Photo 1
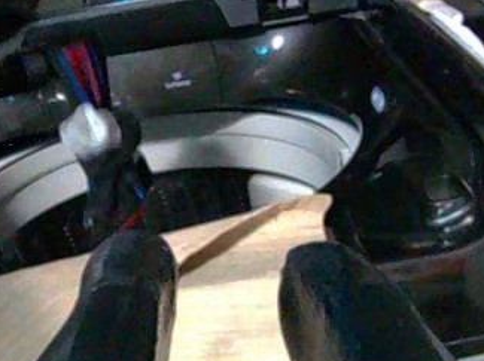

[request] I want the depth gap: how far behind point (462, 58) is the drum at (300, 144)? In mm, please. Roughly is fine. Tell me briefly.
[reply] Around 257 mm deeper.
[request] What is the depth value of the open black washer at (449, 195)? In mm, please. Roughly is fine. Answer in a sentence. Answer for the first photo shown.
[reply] I'd estimate 352 mm.
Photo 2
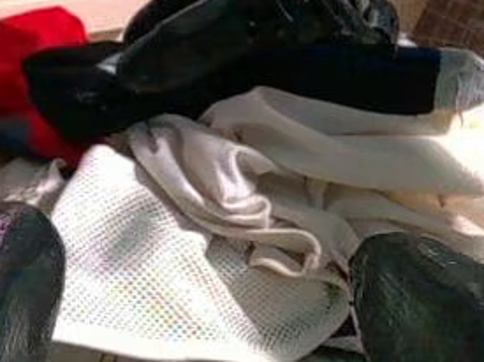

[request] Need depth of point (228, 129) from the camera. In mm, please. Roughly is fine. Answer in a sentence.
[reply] That's 326 mm.
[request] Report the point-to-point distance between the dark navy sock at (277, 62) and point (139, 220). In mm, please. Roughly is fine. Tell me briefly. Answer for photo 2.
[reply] Approximately 98 mm.
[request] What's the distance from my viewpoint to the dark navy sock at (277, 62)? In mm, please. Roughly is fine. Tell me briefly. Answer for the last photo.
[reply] Somewhere near 334 mm.
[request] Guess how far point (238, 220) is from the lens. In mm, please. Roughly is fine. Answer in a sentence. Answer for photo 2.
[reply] I'd say 317 mm.
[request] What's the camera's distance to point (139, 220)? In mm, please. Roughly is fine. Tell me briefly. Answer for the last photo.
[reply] 303 mm.
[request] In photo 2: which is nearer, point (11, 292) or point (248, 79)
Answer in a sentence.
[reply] It's point (11, 292).
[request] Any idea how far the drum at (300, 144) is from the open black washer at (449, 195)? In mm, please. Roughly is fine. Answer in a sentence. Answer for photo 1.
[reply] They're about 355 mm apart.
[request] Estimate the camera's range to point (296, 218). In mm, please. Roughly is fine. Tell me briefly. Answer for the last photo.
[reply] Somewhere near 332 mm.
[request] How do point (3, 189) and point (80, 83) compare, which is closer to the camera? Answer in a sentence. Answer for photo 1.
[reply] It looks like point (80, 83) is nearer.
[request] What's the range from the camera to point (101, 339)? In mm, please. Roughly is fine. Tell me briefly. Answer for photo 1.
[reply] Maybe 67 mm.
